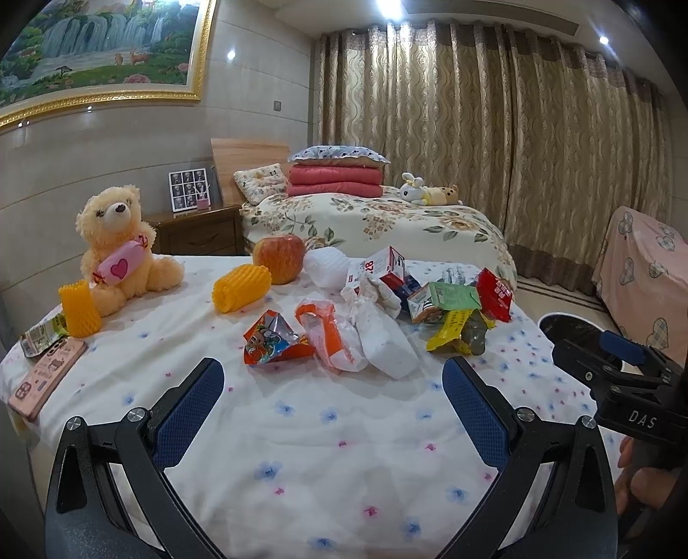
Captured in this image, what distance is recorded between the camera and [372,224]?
1137mm

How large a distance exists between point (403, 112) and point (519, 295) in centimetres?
170.5

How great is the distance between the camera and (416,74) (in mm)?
1650

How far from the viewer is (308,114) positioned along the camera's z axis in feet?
7.39

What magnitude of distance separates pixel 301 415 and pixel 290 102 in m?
2.54

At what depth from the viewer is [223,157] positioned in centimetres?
147.3

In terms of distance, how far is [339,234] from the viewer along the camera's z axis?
1212 millimetres

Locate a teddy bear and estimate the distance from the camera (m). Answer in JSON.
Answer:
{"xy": [118, 245], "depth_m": 0.323}

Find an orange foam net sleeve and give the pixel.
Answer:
(243, 288)

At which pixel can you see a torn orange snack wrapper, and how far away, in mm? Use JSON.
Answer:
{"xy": [275, 339], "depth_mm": 252}

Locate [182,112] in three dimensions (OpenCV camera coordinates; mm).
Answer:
(-937, -1072, 1218)

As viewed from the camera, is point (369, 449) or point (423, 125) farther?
point (423, 125)

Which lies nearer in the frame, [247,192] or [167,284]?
[167,284]

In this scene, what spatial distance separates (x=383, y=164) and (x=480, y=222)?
667 mm

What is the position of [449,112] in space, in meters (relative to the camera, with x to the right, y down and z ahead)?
(0.949, -1.377, 1.668)

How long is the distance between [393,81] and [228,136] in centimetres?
145.1

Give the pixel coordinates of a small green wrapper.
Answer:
(41, 335)

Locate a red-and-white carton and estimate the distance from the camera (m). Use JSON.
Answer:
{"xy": [382, 266], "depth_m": 0.338}

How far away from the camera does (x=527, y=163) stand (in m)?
1.46

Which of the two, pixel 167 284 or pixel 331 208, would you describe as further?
pixel 331 208

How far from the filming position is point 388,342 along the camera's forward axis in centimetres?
21.6

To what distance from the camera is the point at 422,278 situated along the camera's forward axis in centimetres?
46.4

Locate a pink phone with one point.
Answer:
(47, 378)
